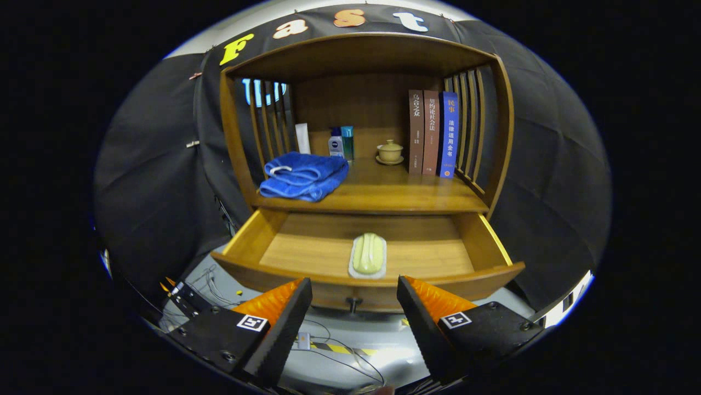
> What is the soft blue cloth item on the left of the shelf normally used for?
It is normally used for drying things.
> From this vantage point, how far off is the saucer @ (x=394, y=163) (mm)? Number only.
529
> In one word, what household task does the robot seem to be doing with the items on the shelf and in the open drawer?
Tidying
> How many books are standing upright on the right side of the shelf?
There are three books.
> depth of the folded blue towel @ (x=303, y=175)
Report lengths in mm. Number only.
389
